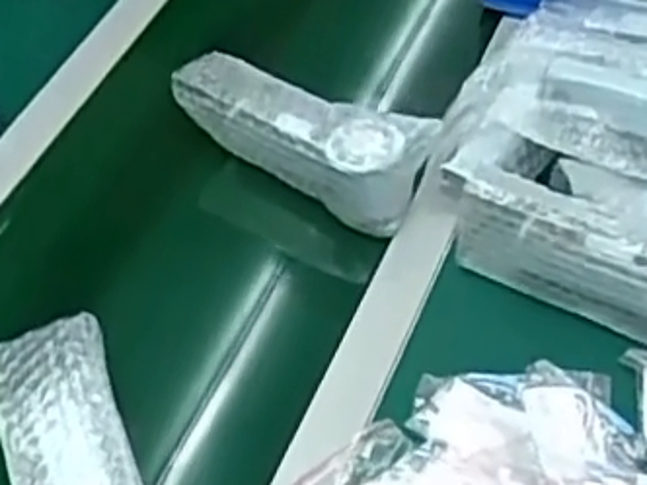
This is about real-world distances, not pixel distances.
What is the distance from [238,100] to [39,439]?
307mm

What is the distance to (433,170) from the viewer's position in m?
0.790

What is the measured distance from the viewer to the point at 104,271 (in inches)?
40.29

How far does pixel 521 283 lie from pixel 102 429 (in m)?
0.301

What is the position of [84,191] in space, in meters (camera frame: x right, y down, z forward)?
(-0.222, -0.047, 1.009)

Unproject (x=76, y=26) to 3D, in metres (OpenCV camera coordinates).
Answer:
(-0.250, -0.219, 1.105)

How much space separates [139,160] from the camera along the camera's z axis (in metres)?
1.046

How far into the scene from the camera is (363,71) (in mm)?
1722

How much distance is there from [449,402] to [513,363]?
0.092 metres

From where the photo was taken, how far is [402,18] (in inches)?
65.08

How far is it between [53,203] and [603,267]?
518mm

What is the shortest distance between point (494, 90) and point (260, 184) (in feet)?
0.661

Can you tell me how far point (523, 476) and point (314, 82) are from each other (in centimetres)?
114.8

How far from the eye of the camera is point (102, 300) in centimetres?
102.4

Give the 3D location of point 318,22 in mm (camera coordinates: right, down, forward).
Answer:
(-8, -331, 1655)

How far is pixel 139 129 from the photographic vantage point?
3.445ft

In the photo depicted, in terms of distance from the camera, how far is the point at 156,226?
103.7cm

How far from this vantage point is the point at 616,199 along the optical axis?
30.01 inches
